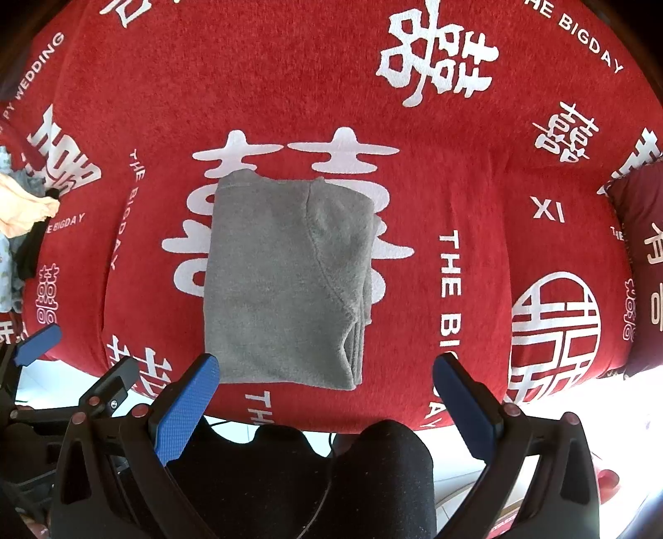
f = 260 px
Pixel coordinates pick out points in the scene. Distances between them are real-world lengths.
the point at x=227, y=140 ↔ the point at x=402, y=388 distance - 53.0 centimeters
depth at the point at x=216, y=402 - 36.2 centimeters
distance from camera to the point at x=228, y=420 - 38.2 centimeters
